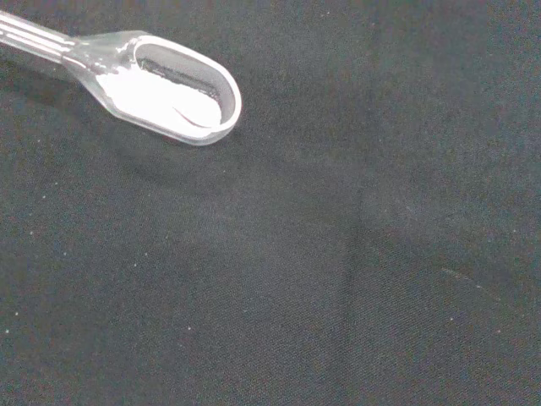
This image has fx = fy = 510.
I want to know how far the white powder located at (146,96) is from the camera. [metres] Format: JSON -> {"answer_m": 0.207}
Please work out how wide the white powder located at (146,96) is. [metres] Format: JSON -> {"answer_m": 0.020}
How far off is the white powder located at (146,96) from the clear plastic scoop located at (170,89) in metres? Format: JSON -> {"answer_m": 0.010}
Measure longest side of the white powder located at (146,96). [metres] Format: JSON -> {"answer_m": 0.050}
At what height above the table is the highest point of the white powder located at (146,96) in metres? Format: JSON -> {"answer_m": 0.016}
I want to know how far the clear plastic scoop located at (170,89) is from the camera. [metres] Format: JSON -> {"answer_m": 0.212}
